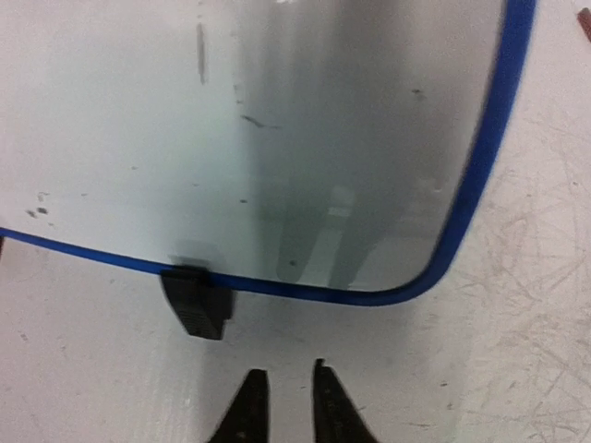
How far from the camera would you say the surface at (517, 364) is? I need it in metres. Round it. -> 0.10 m
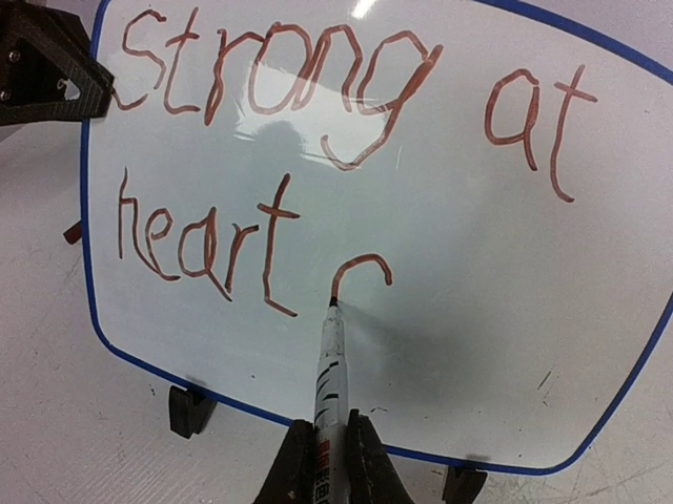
How far from the camera would you say the surface at (406, 119) is? I need it in metres. Round it. -> 0.12 m
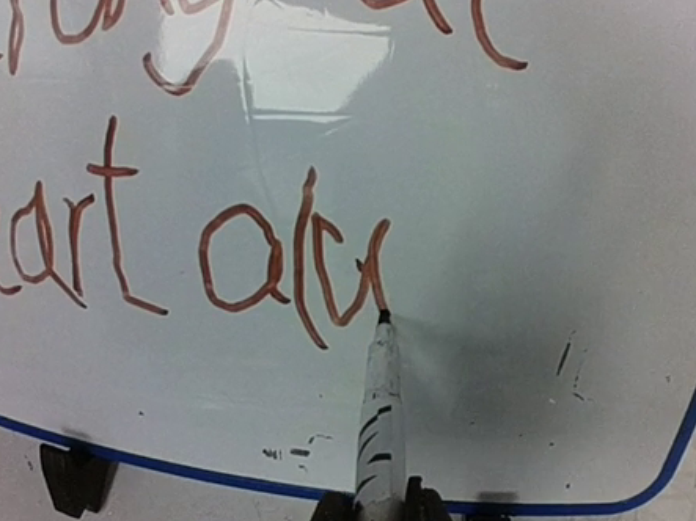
How far from the camera would you say the surface at (374, 320) is? I need it in metres. Round it. -> 0.15 m
